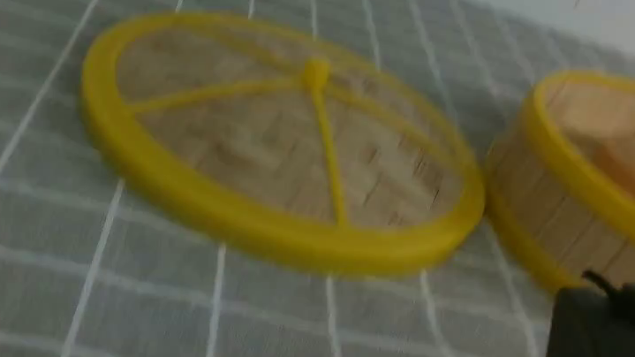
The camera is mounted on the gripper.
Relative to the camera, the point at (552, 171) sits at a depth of 15.3in.
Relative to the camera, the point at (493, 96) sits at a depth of 23.4in.
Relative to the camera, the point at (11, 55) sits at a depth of 14.9in.
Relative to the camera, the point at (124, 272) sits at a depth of 11.4in.
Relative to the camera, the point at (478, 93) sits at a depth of 23.1in.
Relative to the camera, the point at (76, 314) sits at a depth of 10.4in.
